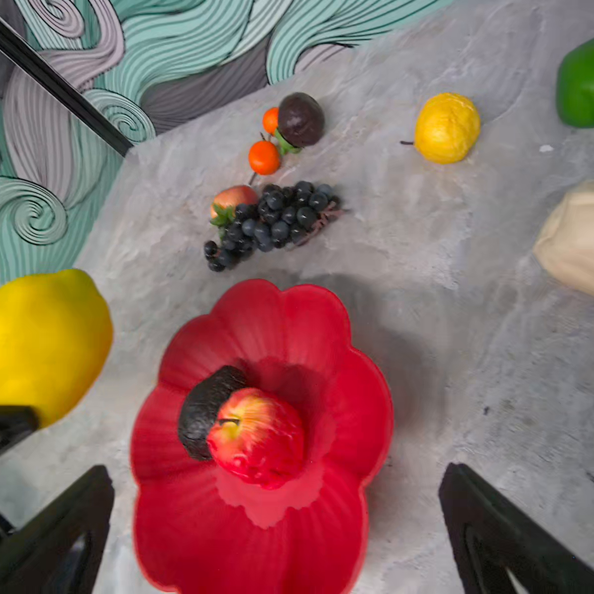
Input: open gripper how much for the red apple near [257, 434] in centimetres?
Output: about 7.6 cm
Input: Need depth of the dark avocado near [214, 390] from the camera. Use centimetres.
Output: about 30.5 cm
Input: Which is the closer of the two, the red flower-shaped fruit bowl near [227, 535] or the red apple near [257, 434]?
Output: the red apple
